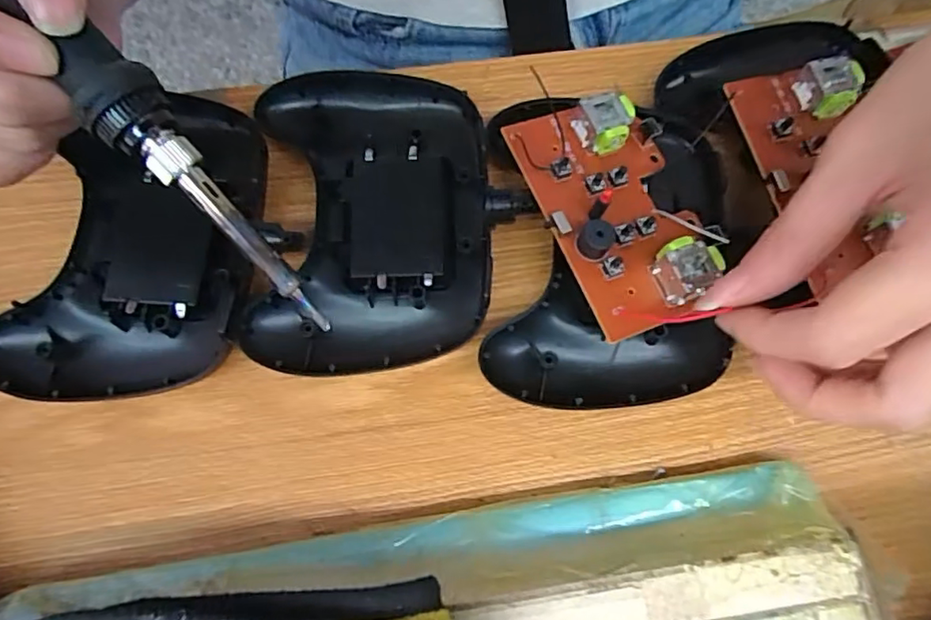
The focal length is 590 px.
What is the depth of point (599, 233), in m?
0.206
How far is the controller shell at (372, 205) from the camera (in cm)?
23.2
